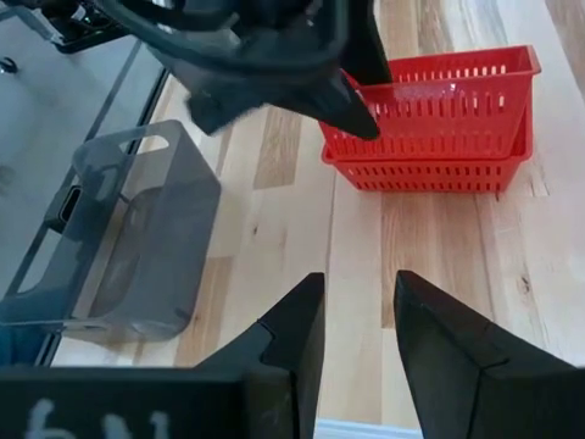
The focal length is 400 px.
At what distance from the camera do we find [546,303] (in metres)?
0.254

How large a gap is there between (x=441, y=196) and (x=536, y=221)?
74 mm

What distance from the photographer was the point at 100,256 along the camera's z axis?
17.59 inches

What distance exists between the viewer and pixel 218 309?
1.162ft

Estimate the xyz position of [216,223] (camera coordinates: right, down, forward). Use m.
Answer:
(-0.077, 0.004, 0.409)

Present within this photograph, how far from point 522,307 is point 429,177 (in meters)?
0.116

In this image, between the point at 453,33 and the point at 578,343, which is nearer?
the point at 578,343

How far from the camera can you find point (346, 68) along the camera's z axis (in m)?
0.275

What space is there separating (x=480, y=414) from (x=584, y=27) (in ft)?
1.488

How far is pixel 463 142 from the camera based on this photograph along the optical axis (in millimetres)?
264

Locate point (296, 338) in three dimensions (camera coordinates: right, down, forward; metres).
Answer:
(0.001, 0.021, 0.068)

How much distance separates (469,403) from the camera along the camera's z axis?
0.199ft

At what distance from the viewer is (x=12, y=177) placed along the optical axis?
8.978ft

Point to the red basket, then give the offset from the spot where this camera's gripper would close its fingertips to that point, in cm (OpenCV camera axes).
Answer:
(440, 122), offset (8.1, -8.5, 15.2)

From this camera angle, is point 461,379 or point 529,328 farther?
point 529,328

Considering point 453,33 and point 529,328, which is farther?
point 453,33

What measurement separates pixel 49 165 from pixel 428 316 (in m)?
3.065

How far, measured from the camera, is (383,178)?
326mm
